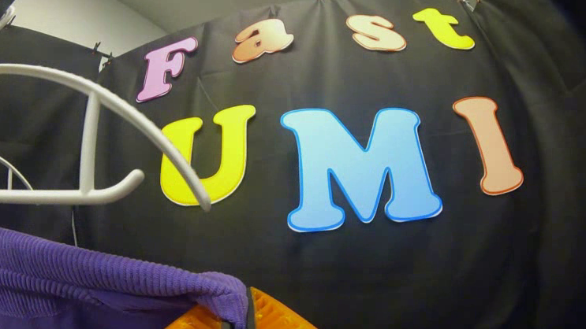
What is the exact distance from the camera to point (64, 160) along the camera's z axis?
722mm

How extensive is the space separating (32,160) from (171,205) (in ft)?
2.274

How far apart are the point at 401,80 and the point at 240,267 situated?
0.652 meters

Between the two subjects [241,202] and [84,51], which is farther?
[84,51]

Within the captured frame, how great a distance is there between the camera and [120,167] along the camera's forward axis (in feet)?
2.260

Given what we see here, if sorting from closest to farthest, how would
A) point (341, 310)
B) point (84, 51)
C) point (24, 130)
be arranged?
point (341, 310) → point (24, 130) → point (84, 51)

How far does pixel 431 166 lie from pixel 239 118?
0.505 metres

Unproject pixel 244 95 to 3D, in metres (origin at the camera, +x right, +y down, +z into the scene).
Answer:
(-0.131, -0.226, 0.690)

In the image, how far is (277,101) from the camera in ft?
2.148

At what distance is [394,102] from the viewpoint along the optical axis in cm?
57.7

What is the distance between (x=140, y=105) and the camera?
31.18 inches

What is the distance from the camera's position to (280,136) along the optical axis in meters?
0.611

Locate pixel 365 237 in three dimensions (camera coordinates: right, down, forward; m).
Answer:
(0.148, 0.158, 0.465)

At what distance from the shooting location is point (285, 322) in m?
0.097

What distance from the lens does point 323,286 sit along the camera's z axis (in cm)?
44.1

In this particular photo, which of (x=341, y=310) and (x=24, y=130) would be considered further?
(x=24, y=130)

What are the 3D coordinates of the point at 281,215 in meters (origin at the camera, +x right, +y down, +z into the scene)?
(-0.021, 0.123, 0.528)

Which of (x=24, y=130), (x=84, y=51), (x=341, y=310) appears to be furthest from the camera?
(x=84, y=51)

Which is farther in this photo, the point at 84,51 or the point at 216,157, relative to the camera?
the point at 84,51

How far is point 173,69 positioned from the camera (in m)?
0.825

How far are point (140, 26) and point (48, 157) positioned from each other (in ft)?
7.645

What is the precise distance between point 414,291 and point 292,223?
1.015 ft

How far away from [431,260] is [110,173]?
3.126 ft
